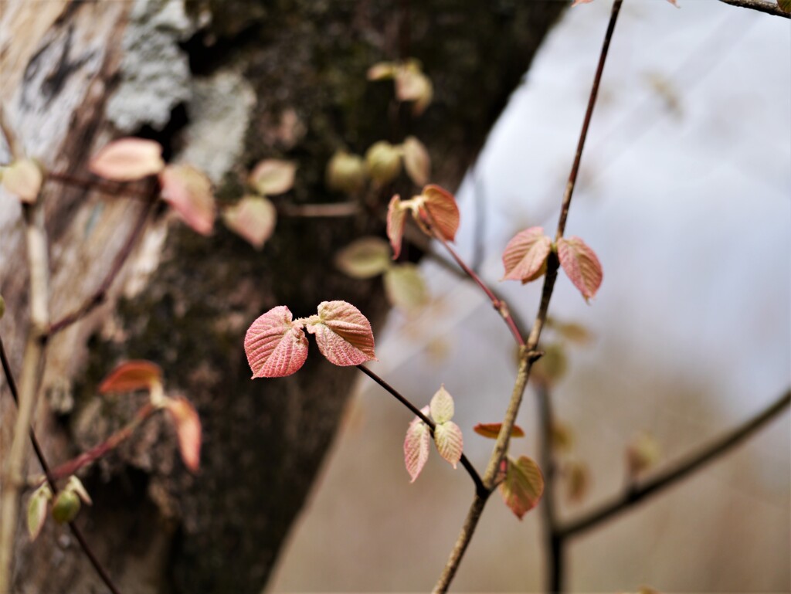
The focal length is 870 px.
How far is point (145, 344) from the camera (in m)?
0.507
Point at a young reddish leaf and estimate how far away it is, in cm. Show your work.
Position in the image: (187, 430)
Edges: (178, 397), (196, 471)
Size in the image = √((196 - 178)² + (471 - 397)²) = 76 px
Physical size ≈ 3.7 cm
Depth = focal length · physical size / size in the image = 870 · 3.7 / 76 = 42.4 cm
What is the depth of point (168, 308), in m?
0.515
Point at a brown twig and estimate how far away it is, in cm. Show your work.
Position in the image: (428, 422)
Edges: (360, 364), (487, 494)
Size in the image = √((487 - 360)² + (494 - 364)²) = 182 px
Physical size ≈ 6.5 cm
Depth = focal length · physical size / size in the image = 870 · 6.5 / 182 = 31.1 cm
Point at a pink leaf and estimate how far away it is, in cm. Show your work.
Position in the image: (416, 446)
Edges: (411, 482), (424, 406)
Size in the image = √((424 - 411)² + (482 - 406)²) = 77 px
Physical size ≈ 2.8 cm
Depth = focal length · physical size / size in the image = 870 · 2.8 / 77 = 31.6 cm
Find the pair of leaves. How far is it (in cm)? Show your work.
Position in the image: (290, 338)
Edges: (244, 348), (371, 330)
Size in the image = √((371 - 244)² + (348 - 330)²) = 128 px
Physical size ≈ 4.4 cm
Depth = focal length · physical size / size in the image = 870 · 4.4 / 128 = 29.9 cm
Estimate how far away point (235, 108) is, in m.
0.550
